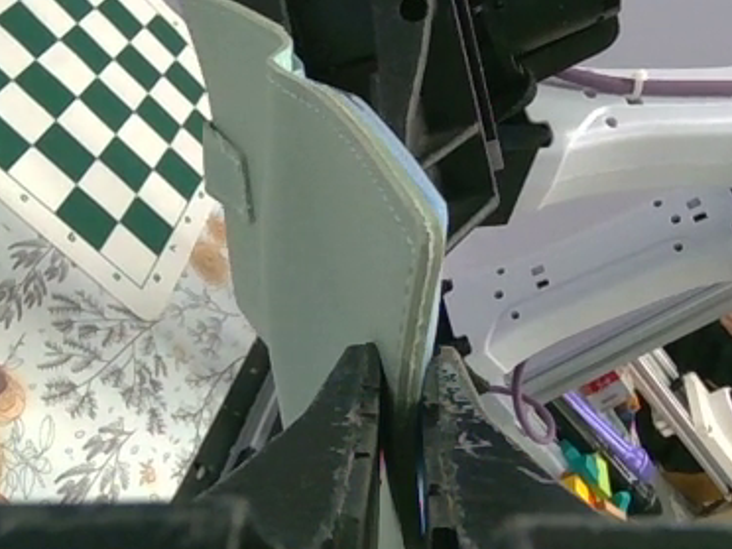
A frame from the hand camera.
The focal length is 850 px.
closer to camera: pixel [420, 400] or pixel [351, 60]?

pixel [420, 400]

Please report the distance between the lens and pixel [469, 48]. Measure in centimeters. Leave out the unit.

25.6

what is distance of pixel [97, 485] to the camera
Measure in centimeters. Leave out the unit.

47.1

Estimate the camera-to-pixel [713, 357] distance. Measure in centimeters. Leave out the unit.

156.0

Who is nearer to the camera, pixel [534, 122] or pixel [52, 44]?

pixel [534, 122]

